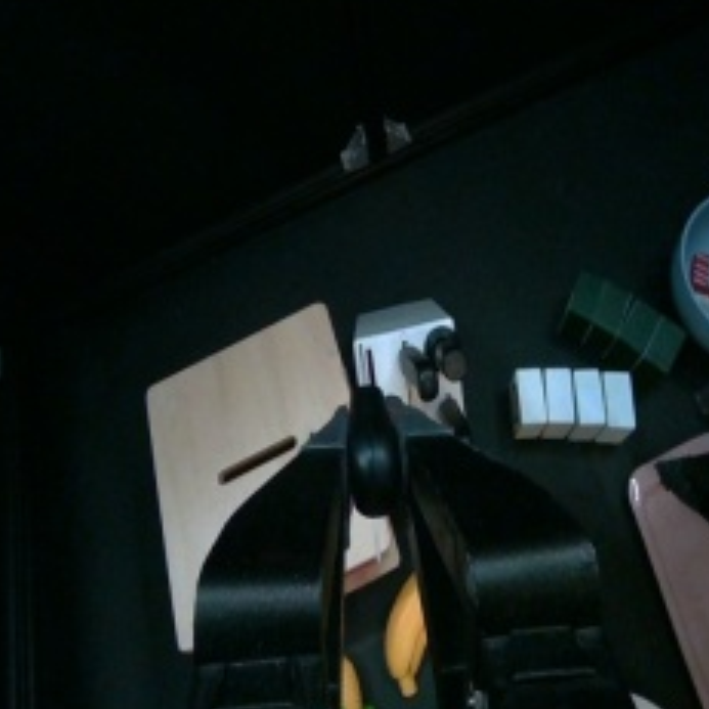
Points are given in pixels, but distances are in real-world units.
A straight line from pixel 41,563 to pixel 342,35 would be 474 mm long.
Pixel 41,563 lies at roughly 468 mm from the camera.
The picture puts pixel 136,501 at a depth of 473 mm.
